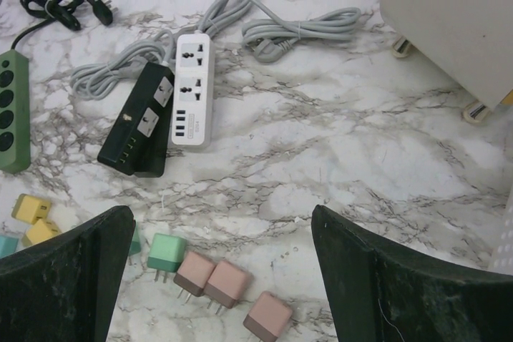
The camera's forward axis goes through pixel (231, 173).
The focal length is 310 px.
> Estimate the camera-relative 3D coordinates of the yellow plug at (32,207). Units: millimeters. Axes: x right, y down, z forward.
[-311, 54, 481]
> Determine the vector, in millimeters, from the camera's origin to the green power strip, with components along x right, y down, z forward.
[-367, -28, 518]
